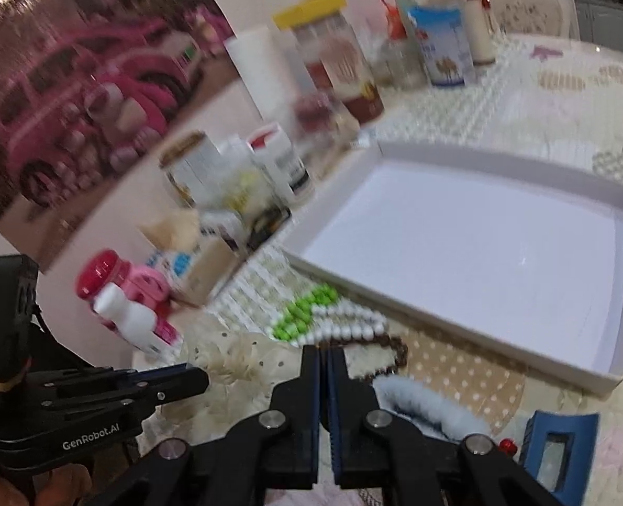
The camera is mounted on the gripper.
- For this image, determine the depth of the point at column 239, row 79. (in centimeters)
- 50.5 cm
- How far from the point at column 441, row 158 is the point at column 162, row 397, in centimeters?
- 37.7 cm
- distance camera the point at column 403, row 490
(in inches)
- 1.9 in
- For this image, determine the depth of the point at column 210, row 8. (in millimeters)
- 418 mm
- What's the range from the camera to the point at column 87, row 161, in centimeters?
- 35.6 cm
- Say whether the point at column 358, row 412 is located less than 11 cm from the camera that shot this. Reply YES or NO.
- YES
